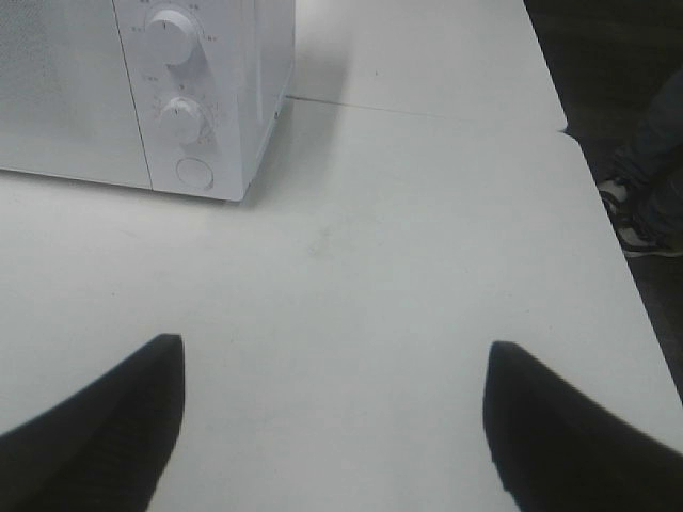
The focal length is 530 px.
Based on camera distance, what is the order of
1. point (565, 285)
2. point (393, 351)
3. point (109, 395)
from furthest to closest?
point (565, 285)
point (393, 351)
point (109, 395)

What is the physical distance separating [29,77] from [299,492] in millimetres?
406

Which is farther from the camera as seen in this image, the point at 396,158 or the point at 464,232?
the point at 396,158

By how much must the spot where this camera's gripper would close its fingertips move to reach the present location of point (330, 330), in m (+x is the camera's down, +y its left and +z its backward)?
(0.048, 0.010, -0.329)

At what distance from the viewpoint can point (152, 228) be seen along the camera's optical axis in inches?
20.64

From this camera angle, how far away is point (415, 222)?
1.809 feet

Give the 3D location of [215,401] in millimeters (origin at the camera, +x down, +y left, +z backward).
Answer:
(123, 94, -397)

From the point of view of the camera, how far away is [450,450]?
0.382m

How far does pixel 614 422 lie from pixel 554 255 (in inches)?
18.54

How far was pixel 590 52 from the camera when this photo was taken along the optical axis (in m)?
2.698

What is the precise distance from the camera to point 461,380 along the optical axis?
1.385 ft

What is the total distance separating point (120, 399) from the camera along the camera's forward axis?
0.084m

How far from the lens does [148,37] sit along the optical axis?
0.412 m

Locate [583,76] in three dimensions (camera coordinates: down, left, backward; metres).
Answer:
(-0.749, -1.129, -2.518)

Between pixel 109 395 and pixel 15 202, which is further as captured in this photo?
pixel 15 202

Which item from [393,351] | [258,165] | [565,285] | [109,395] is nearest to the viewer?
[109,395]

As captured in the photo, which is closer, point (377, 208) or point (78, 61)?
point (78, 61)

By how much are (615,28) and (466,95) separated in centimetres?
275.0

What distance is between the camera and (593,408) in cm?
9.4

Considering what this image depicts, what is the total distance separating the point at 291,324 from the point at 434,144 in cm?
31.7

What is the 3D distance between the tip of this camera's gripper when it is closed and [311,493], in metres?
0.273

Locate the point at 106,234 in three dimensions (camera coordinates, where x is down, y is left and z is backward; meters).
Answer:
(-0.002, 0.225, -0.514)

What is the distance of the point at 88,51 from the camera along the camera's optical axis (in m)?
0.443

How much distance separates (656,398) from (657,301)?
1394mm

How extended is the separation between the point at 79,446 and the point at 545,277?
49.3cm

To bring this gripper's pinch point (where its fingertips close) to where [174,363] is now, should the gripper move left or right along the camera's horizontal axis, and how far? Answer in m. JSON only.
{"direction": "left", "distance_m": 0.033}

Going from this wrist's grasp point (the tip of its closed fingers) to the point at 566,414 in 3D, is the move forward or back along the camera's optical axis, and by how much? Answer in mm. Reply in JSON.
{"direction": "back", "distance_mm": 30}
